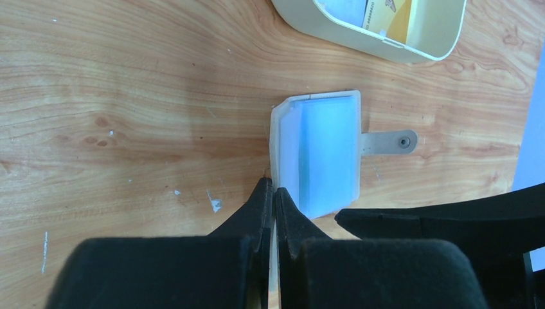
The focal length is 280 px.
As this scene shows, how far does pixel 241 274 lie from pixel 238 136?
0.162 metres

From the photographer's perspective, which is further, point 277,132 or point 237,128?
point 237,128

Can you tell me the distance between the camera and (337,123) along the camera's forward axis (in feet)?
0.787

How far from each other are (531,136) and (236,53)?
2.182 feet

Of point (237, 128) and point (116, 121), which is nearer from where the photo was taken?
point (116, 121)

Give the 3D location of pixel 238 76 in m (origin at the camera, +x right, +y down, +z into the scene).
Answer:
(-0.026, -0.054, 0.184)

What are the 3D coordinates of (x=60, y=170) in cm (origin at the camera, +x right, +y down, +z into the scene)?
(-11.1, 0.7, 14.0)

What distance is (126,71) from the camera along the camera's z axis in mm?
148

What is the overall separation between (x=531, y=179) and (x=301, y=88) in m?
0.644

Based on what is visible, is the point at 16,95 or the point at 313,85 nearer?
the point at 16,95

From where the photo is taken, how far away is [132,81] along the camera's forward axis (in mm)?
151

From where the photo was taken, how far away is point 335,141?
0.797 feet

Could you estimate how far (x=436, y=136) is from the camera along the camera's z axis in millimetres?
345

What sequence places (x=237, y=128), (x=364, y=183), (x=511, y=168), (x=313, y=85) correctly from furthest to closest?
(x=511, y=168) > (x=364, y=183) > (x=313, y=85) > (x=237, y=128)

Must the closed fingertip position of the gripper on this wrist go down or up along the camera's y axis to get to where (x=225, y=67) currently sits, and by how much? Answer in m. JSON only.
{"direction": "up", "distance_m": 0.076}

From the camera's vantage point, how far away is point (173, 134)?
168 millimetres

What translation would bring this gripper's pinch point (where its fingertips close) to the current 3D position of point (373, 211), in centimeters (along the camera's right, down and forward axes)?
(5.6, 1.3, 1.0)

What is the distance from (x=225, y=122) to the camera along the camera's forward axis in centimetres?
18.5

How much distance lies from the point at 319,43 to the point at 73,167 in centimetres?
18.4

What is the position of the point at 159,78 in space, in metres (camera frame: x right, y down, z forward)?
(-0.067, -0.045, 0.158)

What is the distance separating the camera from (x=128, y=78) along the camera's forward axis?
14.9cm

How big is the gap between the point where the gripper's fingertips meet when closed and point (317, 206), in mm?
99

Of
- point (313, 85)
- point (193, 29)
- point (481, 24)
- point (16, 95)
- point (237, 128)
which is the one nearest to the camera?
point (16, 95)

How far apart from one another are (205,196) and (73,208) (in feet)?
0.239

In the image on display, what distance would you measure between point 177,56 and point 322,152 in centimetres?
13.4

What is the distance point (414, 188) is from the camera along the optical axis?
0.338 metres

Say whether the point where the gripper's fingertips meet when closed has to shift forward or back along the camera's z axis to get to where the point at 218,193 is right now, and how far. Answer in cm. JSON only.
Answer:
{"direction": "forward", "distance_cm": 4.2}
